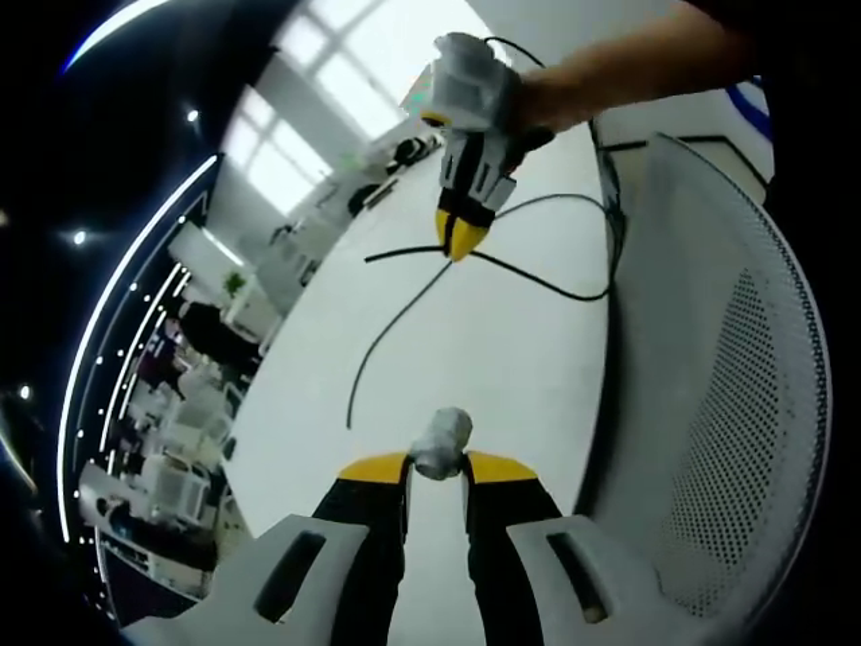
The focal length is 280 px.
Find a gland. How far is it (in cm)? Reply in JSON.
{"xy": [441, 442], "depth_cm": 11.0}
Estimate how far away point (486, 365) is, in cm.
40.6
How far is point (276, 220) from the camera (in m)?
3.541
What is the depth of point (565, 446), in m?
0.274
